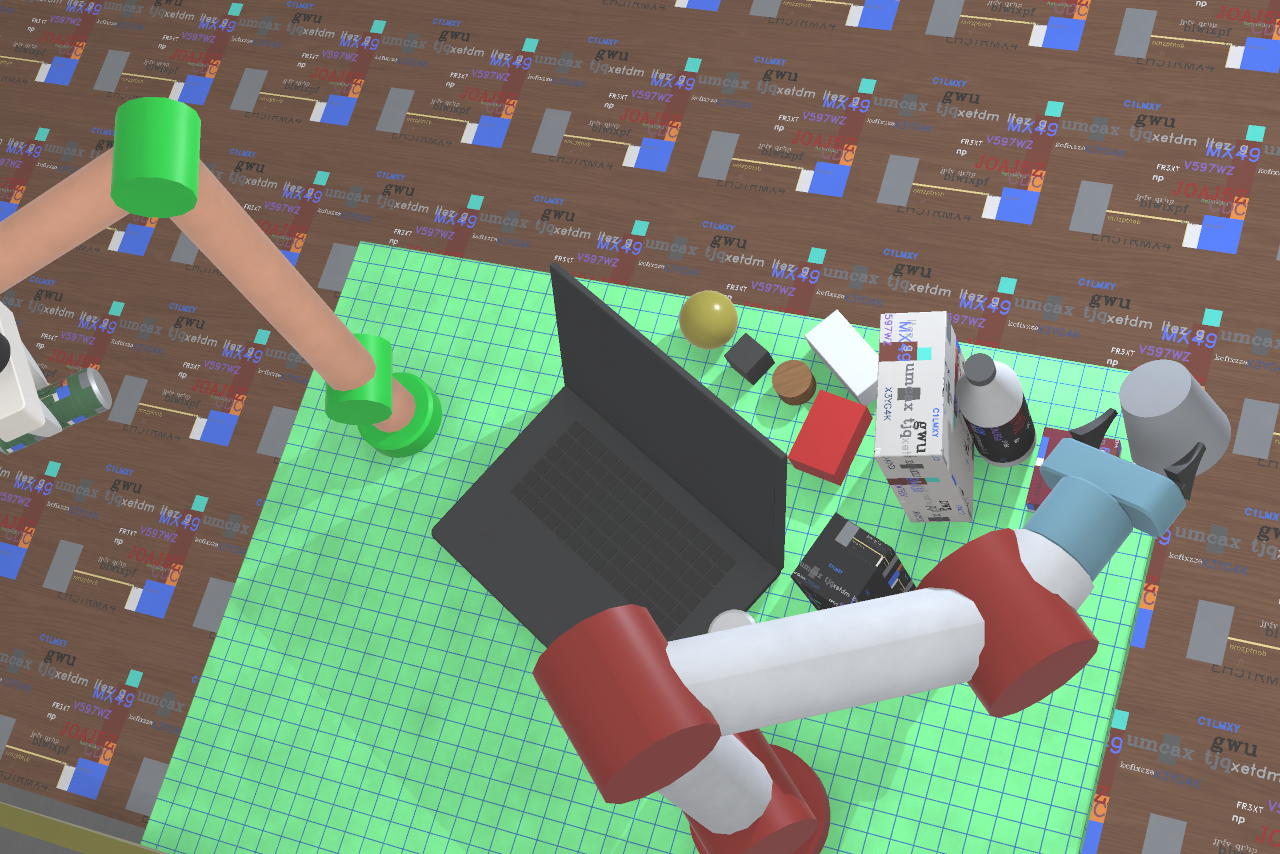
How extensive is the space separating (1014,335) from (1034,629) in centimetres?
142.5

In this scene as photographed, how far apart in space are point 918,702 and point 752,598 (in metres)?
0.211

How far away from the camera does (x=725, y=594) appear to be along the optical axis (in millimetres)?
2120

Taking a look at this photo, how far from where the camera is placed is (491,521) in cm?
223.5

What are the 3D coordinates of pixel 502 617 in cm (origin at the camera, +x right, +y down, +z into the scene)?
(-15.4, 21.3, 220.2)

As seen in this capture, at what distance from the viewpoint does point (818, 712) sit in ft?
5.263

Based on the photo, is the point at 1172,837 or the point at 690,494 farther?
the point at 1172,837

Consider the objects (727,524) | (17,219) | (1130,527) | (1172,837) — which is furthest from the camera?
(1172,837)

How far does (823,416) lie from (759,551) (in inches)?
6.39

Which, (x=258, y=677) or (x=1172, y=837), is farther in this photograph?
(x=1172, y=837)

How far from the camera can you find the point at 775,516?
203.1 cm

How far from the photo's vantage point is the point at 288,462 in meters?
2.356

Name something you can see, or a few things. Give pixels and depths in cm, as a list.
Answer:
- block (830, 437): 212.2 cm
- cylinder (794, 382): 216.9 cm

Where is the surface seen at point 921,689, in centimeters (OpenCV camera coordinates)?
(23.3, 21.7, 162.6)

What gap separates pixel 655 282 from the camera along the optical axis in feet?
10.473

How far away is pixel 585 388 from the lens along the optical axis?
7.298ft

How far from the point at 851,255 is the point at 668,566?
108.6cm

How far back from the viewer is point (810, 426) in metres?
2.133
